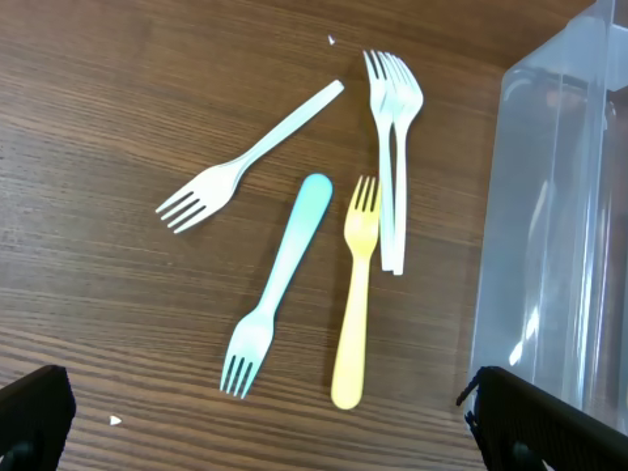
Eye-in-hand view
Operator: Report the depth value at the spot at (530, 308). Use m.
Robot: roughly 0.281 m
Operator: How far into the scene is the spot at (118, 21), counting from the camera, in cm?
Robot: roughly 27.8 cm
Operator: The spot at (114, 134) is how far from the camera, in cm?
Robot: roughly 26.9 cm
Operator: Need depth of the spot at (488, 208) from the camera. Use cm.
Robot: roughly 34.3 cm
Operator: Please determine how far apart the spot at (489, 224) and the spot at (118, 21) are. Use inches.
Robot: roughly 12.1 in
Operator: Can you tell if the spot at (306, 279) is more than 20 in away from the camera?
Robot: no
